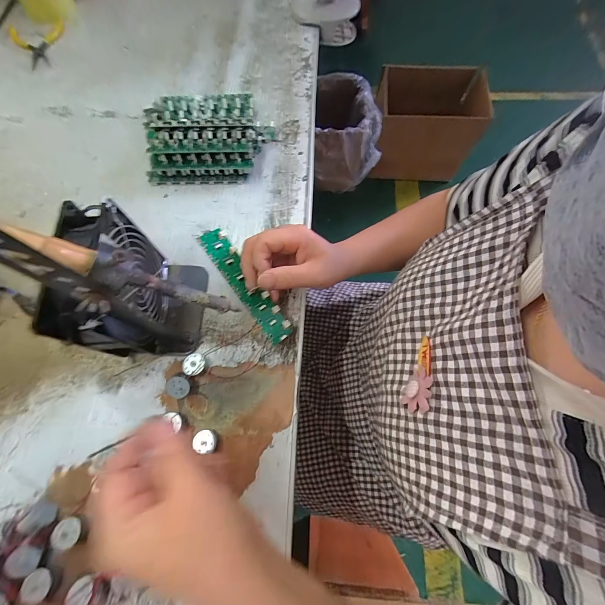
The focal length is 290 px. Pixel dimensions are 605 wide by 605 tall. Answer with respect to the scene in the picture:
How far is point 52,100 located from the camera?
1.506 ft

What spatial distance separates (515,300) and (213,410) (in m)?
0.285

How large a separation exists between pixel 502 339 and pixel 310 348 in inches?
16.06

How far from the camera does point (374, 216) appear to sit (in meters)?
1.288

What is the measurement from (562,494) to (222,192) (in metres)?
0.427

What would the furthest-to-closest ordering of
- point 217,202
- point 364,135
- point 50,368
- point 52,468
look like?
point 364,135, point 217,202, point 50,368, point 52,468

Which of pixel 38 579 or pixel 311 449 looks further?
pixel 311 449

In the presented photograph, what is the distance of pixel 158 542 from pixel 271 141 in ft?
1.500

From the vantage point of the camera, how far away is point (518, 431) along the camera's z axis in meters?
0.170

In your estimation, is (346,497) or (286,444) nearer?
(286,444)

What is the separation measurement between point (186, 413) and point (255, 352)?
0.094 meters

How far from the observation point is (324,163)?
3.442 feet

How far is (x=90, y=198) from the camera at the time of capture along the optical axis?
38.4cm

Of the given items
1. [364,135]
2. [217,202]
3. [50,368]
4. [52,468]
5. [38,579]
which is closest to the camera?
[38,579]

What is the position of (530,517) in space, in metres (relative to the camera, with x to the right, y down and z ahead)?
(0.123, 0.115, 0.153)

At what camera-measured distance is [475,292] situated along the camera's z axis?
22.4cm

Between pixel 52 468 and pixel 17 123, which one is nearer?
pixel 52 468

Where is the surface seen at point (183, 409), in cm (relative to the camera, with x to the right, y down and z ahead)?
(-12.6, 11.3, 30.2)

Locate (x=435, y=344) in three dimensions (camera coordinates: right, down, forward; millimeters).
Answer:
(110, 35, 236)

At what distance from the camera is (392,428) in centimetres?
24.9

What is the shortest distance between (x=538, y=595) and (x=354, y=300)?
42.0 centimetres

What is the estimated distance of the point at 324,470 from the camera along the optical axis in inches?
18.88

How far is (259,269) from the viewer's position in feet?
0.931
